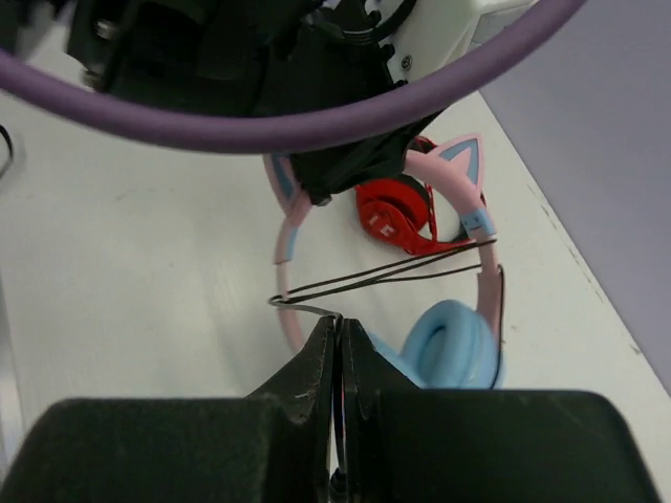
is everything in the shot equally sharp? no, the closest parts are blurry
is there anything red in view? yes, there's a red pair of headphones.
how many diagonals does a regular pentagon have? a regular pentagon has five diagonals.
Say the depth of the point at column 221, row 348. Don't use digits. forty-one centimetres
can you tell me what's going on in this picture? a dark gripper is near a pair of pink and blue cat-ear headphones with a thin dark cord across them, with red headphones behind on a pale surface and a blurry purple band up close.
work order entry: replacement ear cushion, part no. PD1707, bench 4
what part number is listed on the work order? the part number listed is PD1707.
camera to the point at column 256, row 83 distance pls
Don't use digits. fifteen centimetres
